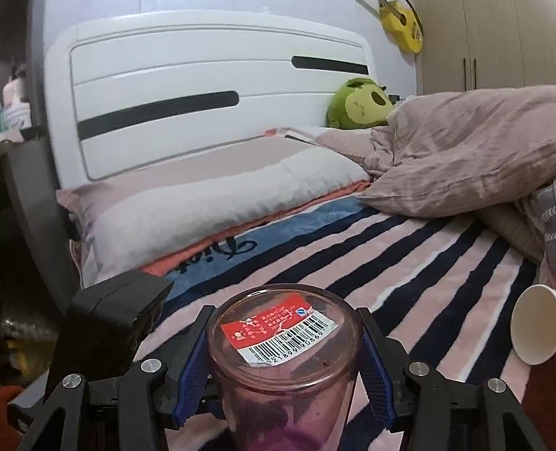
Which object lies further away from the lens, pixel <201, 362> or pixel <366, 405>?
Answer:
pixel <366, 405>
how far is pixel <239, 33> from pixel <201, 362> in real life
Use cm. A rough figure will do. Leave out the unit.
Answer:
104
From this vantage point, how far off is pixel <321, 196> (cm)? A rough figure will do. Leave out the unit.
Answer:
60
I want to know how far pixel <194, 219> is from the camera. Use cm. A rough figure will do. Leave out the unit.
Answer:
42
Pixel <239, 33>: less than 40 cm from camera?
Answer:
No
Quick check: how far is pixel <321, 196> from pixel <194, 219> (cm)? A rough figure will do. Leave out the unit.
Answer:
29
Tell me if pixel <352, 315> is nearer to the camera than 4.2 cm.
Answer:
No
